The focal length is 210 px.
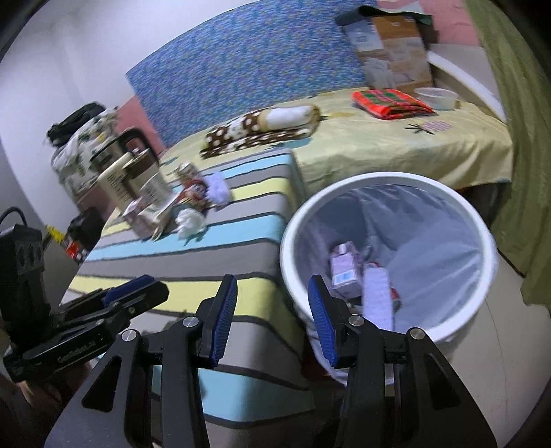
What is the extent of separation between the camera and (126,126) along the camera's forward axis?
4.082ft

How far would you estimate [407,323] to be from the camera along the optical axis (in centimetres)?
22.1

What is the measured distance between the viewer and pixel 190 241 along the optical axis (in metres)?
0.31

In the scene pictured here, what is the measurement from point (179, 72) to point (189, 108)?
0.995 ft

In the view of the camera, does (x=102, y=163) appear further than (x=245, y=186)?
Yes

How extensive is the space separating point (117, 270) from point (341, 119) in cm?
86.6

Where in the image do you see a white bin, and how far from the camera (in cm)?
(389, 255), 31.4 cm

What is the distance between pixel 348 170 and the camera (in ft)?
1.74

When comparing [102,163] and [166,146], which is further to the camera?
[166,146]

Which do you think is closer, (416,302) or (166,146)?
(416,302)

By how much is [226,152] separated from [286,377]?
0.82 m

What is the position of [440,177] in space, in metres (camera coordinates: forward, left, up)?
(0.469, -0.513, 0.153)

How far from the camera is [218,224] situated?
0.32m

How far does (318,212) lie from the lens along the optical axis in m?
0.28

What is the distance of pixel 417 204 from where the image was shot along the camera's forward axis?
0.25m

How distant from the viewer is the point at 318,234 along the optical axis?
0.28 m

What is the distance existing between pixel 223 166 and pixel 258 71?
108.0 cm

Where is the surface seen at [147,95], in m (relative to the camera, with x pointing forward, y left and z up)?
(1.208, 0.946, 1.039)
